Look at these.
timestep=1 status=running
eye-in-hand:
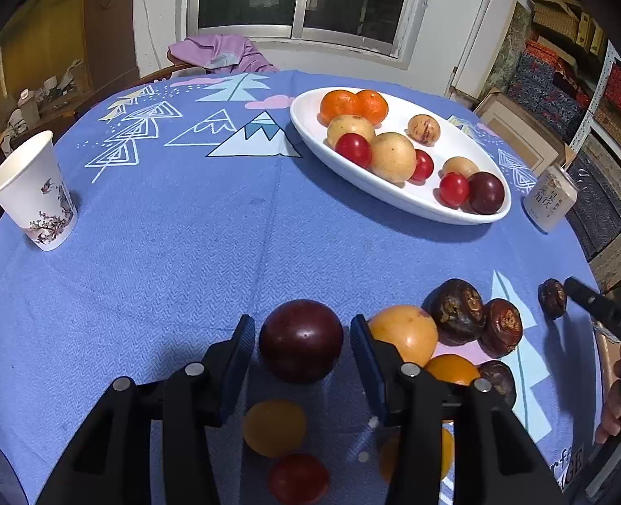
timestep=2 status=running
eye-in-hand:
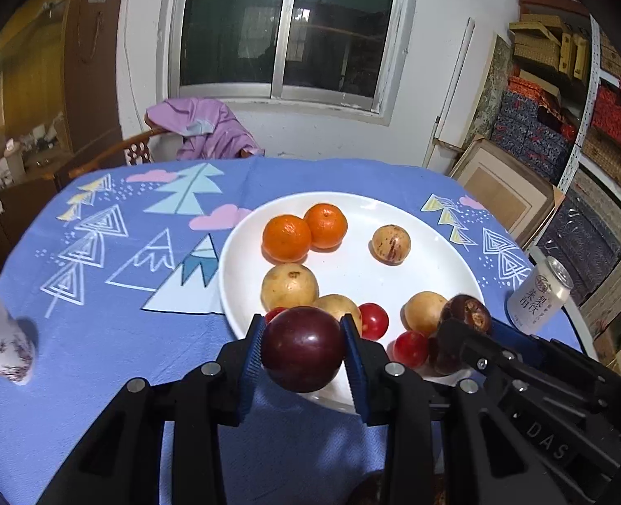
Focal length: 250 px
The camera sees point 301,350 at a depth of 9.4 cm.
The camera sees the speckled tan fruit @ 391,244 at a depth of 25.5 cm.
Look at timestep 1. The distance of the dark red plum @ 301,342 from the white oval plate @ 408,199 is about 11.7 cm.
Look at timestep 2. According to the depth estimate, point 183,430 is 4.6 cm from the camera.
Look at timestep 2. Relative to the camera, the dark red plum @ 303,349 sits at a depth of 9.5 cm.
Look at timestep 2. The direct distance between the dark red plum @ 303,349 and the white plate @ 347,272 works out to 16.6 cm.
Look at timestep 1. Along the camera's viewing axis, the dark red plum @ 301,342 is 9.8 cm out.
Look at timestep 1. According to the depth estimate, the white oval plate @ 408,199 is 15.9 cm from the camera.
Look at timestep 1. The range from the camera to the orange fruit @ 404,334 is 10.9 cm.
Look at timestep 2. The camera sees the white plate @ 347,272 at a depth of 25.5 cm.
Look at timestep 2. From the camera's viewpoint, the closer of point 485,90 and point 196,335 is point 196,335.
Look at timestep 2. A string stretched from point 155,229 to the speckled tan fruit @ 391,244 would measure 27.1 cm.
